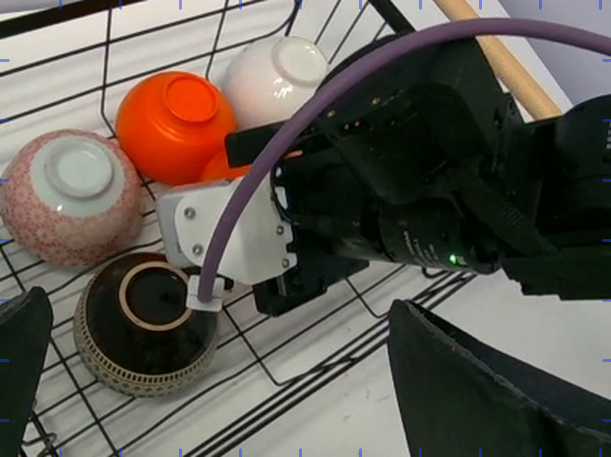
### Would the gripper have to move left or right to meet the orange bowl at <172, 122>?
left

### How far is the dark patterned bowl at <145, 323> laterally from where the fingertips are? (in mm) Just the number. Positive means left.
+60

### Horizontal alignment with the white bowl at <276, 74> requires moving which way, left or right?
right

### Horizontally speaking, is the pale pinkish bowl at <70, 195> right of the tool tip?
No.

